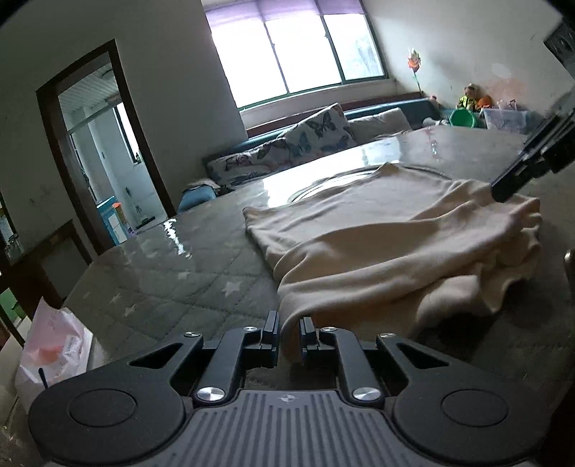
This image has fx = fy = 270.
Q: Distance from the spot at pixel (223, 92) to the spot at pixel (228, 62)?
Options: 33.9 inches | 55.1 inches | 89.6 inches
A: 33.9 inches
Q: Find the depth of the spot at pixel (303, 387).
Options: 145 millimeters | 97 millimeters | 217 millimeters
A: 145 millimeters
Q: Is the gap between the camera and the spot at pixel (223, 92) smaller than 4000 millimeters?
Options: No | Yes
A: Yes
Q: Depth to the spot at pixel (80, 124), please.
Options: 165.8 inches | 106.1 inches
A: 106.1 inches
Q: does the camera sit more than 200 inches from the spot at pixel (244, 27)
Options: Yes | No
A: No
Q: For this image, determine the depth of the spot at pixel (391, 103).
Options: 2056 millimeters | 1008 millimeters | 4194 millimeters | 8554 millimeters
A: 2056 millimeters
